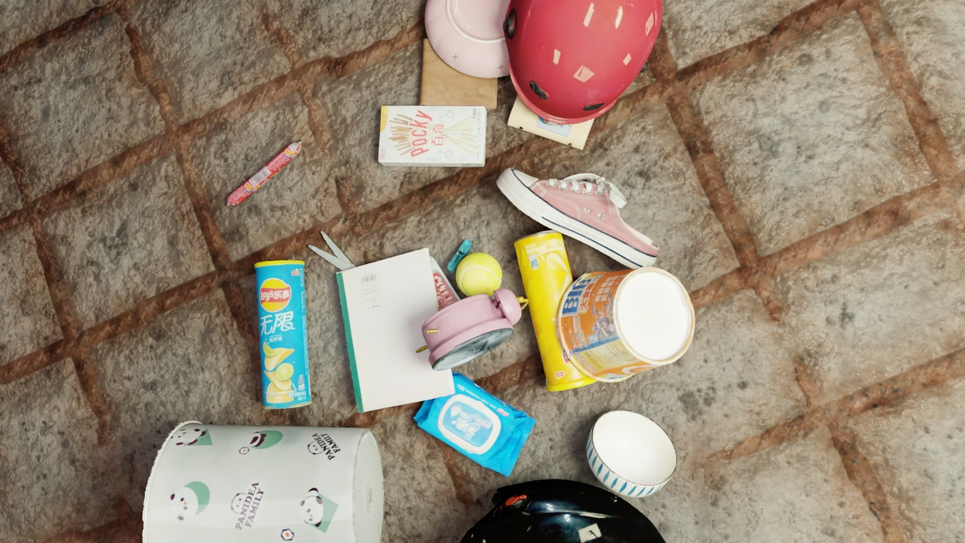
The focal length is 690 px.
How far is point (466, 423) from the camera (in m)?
0.94
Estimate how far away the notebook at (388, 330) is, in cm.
98.2
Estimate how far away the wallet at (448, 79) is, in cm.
101.8
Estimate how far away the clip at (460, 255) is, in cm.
99.9
